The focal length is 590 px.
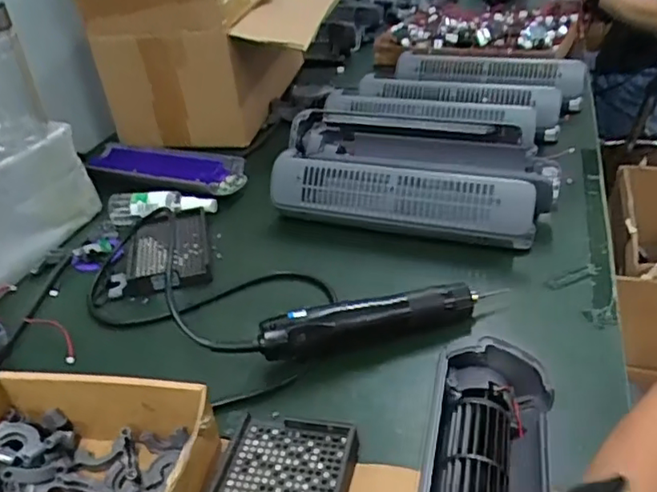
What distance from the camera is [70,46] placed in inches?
35.38

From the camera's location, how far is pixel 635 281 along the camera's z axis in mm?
889

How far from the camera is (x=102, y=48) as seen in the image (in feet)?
2.964

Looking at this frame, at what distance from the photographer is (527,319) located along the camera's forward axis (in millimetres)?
550

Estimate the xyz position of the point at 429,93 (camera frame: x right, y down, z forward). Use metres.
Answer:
(0.170, -0.256, 0.988)

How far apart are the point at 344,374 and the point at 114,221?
403 mm

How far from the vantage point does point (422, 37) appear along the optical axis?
1582 mm

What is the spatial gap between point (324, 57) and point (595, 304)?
1.037 metres

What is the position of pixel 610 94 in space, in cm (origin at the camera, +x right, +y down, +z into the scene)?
(70.3, -37.8, 147.4)

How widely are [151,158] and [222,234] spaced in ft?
0.711

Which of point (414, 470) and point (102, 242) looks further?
point (102, 242)

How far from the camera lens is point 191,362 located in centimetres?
53.0

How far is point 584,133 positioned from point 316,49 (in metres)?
0.675

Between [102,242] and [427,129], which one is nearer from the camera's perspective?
[102,242]

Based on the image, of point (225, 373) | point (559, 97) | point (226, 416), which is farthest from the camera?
point (559, 97)

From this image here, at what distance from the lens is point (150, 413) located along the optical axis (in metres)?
0.438

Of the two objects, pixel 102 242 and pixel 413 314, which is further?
pixel 102 242

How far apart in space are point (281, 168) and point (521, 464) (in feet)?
1.432

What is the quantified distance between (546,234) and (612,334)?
176mm

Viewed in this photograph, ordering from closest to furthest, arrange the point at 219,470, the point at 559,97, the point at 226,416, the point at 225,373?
1. the point at 219,470
2. the point at 226,416
3. the point at 225,373
4. the point at 559,97

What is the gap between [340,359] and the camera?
1.694 ft

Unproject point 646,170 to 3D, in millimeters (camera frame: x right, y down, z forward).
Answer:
(656, -157, 1220)

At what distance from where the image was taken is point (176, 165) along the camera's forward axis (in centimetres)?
82.7
